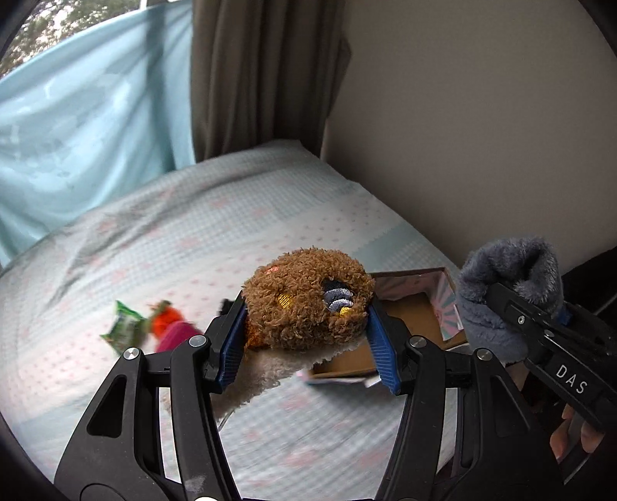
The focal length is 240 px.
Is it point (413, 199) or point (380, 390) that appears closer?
point (380, 390)

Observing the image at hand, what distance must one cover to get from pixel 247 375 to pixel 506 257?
15.4cm

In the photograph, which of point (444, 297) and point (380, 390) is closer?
point (380, 390)

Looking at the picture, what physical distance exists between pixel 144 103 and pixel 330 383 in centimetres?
101.5

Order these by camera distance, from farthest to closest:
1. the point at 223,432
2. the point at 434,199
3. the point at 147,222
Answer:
1. the point at 434,199
2. the point at 147,222
3. the point at 223,432

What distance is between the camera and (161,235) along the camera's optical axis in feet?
1.732

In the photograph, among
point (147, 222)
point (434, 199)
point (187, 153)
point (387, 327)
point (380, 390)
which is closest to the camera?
point (387, 327)

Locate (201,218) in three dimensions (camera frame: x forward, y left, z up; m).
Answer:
(0.583, 0.283, 0.050)

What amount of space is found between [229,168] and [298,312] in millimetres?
686

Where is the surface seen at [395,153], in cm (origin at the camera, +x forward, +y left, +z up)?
(76.8, -30.4, 29.6)

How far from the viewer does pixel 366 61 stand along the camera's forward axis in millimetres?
669

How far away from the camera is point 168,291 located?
43.8 centimetres

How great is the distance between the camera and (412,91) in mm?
606

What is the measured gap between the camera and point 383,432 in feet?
0.981

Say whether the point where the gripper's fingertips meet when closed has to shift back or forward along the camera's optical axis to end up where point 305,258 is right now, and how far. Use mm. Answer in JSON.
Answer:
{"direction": "back", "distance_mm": 26}

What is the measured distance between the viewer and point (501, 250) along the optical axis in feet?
0.372

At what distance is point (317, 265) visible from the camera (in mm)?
100

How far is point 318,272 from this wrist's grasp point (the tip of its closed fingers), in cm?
3.9

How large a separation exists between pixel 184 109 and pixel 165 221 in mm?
472

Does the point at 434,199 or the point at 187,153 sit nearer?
the point at 434,199

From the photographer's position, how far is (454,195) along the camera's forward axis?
652 mm

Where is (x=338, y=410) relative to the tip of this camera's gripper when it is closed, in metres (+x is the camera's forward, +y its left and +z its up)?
(0.201, -0.050, -0.265)

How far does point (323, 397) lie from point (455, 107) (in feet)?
2.602

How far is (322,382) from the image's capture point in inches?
14.25

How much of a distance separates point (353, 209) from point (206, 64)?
649mm

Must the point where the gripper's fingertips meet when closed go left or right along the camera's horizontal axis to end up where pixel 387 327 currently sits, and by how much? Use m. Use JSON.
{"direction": "right", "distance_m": 0.029}

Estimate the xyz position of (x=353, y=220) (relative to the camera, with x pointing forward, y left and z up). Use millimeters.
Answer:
(658, -123, 48)
